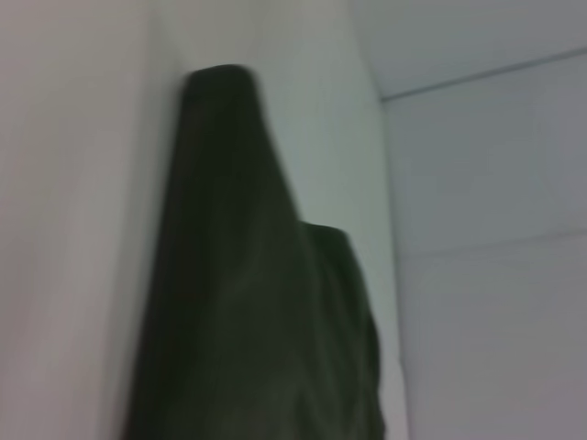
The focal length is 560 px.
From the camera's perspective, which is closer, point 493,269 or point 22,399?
point 22,399

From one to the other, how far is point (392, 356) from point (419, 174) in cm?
40.1

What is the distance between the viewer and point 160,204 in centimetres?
29.5

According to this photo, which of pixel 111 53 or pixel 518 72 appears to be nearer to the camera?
pixel 111 53

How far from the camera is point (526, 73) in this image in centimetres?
109.1

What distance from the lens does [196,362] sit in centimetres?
25.0

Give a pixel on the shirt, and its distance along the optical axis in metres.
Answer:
(249, 313), 0.290 metres

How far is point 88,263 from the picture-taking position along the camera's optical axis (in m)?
0.235

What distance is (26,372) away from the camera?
19.4 centimetres

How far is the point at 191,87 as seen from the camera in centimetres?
34.4

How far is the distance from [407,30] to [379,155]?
0.772ft

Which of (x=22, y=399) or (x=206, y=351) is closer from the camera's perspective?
(x=22, y=399)

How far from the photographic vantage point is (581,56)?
1.057 m

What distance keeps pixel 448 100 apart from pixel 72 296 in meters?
1.047

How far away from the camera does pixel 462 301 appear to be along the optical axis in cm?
93.0

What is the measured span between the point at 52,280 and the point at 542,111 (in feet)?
3.360

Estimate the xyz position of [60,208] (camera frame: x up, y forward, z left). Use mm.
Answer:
(6, 226, 91)

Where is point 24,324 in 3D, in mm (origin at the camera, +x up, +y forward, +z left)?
(-35, 197, 92)
